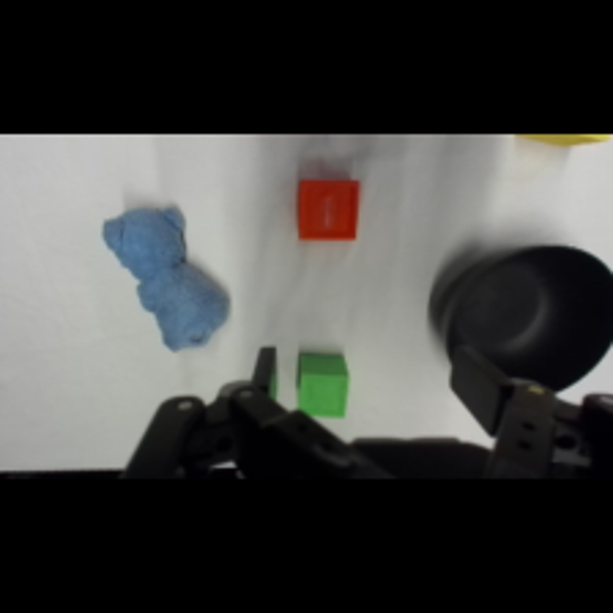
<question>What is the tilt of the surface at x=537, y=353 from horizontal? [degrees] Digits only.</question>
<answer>50</answer>
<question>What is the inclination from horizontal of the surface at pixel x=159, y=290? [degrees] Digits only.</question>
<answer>22</answer>
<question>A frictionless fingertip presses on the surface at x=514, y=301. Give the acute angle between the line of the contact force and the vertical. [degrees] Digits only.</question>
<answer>1</answer>
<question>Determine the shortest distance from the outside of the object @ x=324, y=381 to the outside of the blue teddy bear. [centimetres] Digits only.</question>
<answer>9.8</answer>
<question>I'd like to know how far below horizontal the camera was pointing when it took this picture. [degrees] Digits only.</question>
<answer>71</answer>
